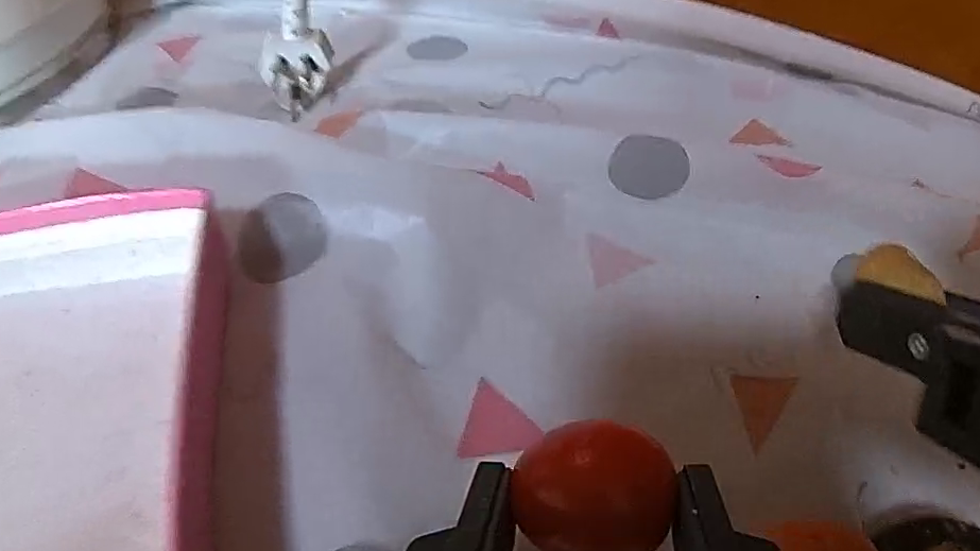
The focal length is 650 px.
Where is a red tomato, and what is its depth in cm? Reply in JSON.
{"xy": [592, 491], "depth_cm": 11.0}
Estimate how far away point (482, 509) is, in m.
0.103
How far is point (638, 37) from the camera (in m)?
0.330
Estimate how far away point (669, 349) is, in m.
0.202
